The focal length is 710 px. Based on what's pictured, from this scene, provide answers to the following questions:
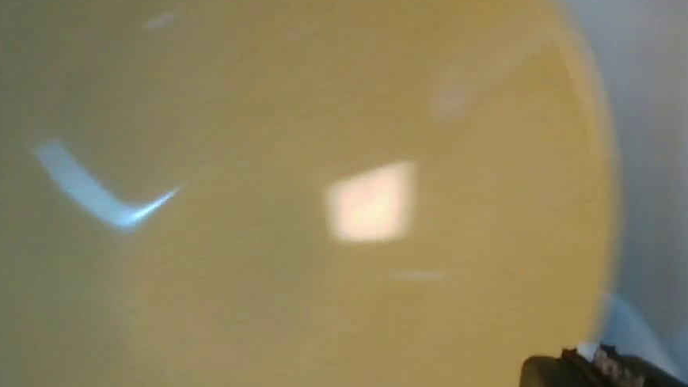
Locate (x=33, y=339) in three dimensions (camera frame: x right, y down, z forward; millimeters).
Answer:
(-102, 48, 229)

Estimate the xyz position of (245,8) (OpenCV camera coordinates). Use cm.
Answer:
(-3.6, -6.8, 26.7)

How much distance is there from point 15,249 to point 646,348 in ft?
0.860

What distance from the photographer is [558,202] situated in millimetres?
260

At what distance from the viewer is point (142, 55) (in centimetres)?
25.6

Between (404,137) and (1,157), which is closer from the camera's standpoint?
(1,157)

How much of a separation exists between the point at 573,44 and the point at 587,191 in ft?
0.177

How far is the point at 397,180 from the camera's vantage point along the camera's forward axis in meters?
0.294

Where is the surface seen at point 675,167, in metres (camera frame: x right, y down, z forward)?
(0.177, -0.014, 0.392)

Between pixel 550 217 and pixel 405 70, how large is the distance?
80 mm

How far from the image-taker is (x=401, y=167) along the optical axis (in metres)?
0.293

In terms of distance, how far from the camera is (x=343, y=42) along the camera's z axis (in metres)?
0.283

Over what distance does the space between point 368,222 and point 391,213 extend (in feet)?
0.034

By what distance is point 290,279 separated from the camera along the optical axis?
288 mm

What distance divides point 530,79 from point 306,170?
0.094 meters

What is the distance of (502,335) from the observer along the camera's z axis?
0.819ft

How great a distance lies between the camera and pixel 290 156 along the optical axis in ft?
0.971

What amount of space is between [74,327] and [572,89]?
19.5 cm

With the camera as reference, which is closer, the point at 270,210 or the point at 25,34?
the point at 25,34

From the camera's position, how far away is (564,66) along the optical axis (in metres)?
0.265

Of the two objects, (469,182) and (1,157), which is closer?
(1,157)
